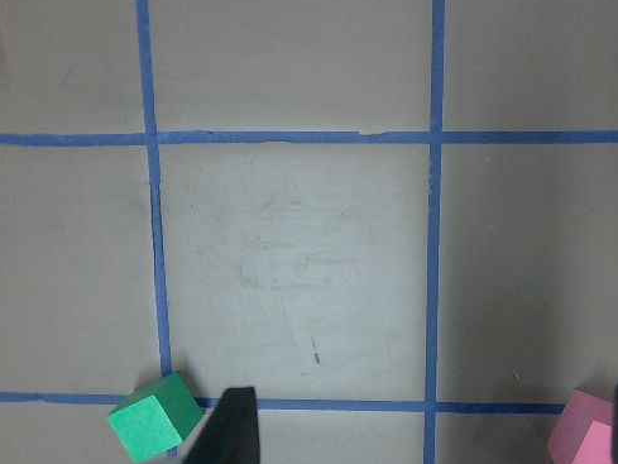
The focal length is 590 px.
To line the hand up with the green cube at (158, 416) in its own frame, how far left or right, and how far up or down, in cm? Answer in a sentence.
The in-plane displacement from the gripper axis to the green cube at (158, 416) amounts to 21.3 centimetres to the left and 16.4 centimetres down.
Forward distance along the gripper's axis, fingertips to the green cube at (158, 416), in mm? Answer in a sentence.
The remaining forward travel before the fingers are even with the green cube at (158, 416) is 303 millimetres.
